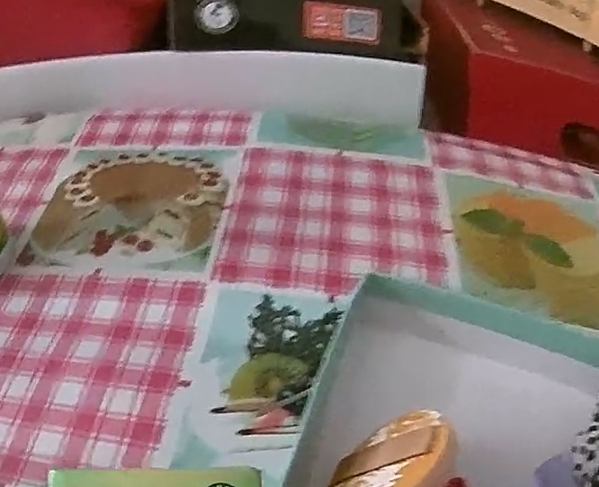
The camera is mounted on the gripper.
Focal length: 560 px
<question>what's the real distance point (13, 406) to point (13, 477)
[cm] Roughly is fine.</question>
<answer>4 centimetres</answer>
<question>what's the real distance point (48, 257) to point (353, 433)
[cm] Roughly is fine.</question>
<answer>19 centimetres</answer>
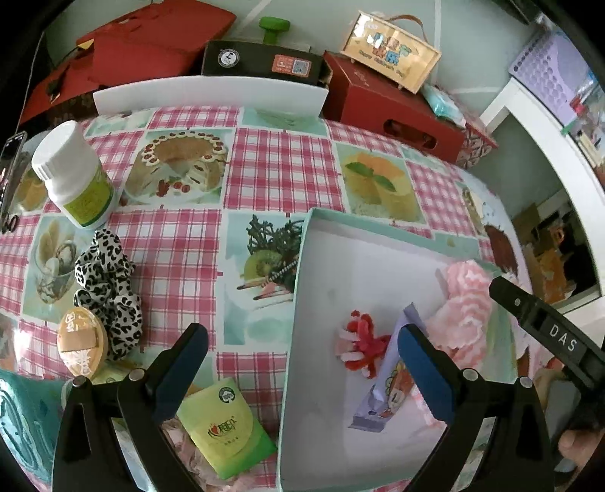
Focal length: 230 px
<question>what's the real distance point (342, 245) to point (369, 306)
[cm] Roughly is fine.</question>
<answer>6 centimetres</answer>
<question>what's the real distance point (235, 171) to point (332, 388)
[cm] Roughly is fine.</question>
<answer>22 centimetres</answer>
